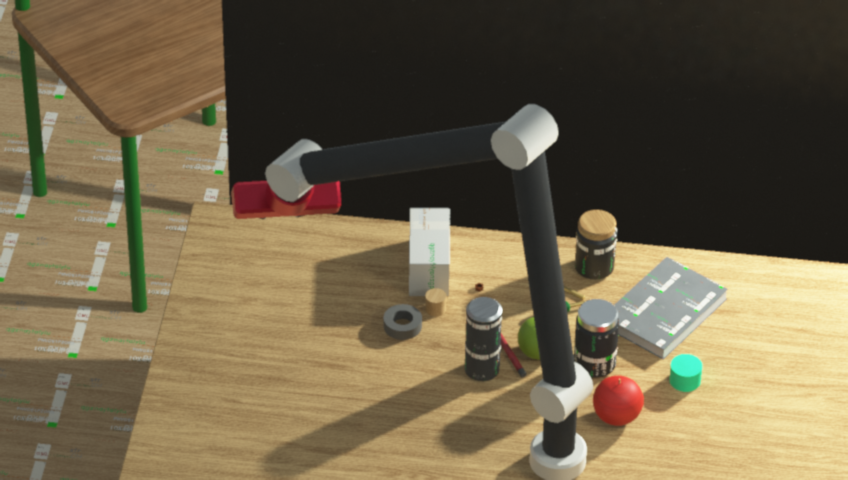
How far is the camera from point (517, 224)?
559.4cm

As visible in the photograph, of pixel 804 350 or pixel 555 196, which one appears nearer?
pixel 804 350

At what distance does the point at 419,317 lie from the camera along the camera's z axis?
4.974m

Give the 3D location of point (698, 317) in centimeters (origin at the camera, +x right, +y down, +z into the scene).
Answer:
(42.0, 11.9, 497.8)

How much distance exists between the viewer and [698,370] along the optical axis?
4878mm

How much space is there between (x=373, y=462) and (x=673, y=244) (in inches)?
39.23

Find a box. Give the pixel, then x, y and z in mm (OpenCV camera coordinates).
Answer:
(429, 250), at (8, 16, 5011)

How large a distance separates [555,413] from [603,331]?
22.8cm

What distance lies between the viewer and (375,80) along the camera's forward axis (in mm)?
5414

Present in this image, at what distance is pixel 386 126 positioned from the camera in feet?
17.979

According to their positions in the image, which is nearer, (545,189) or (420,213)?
(545,189)

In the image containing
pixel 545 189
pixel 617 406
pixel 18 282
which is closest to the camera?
pixel 545 189

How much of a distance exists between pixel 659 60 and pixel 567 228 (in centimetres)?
41.4

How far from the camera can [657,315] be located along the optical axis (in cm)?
497.9

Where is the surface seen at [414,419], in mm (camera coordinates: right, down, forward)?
(-14, 267, 4843)

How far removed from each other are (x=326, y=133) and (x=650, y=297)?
76.6cm

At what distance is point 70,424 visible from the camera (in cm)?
581.9

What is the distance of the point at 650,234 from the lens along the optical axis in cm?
556.9

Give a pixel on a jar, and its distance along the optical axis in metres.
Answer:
(595, 245), 5.009 metres
